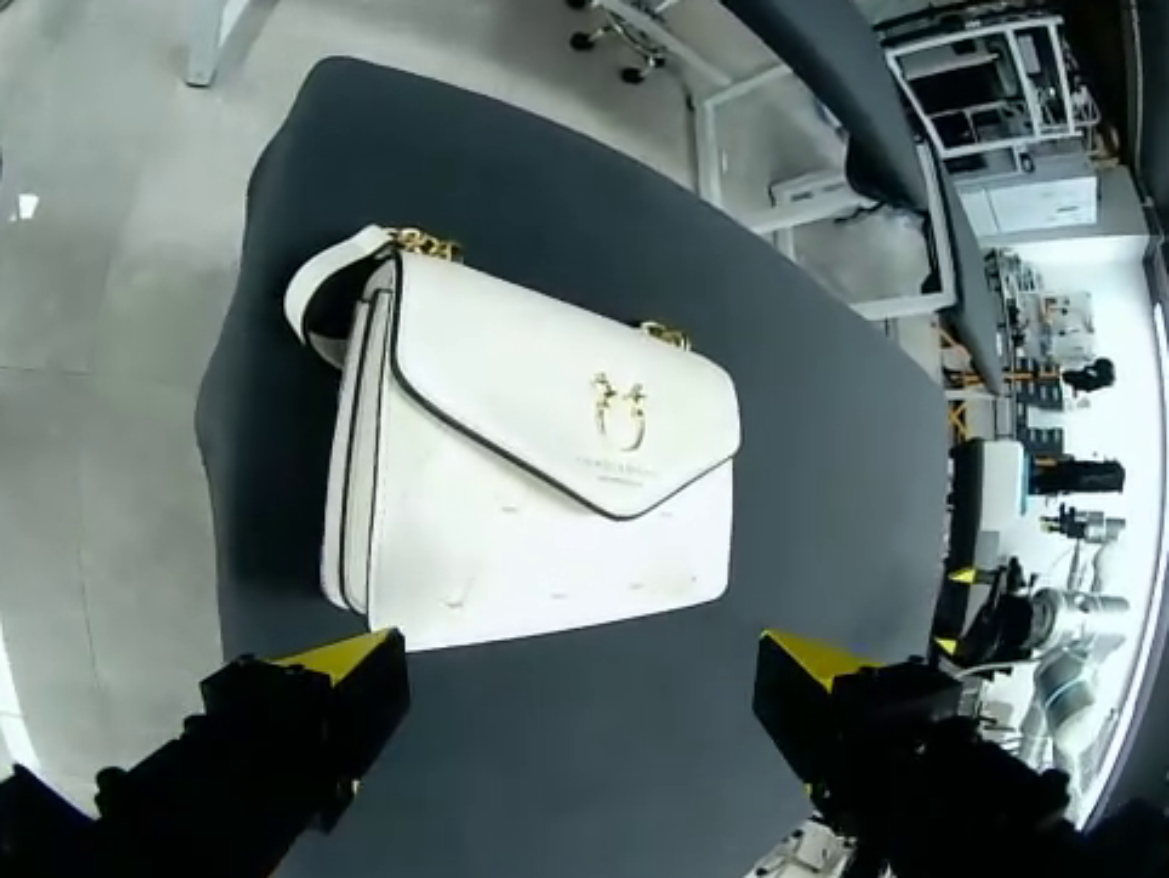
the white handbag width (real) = 13.1 cm
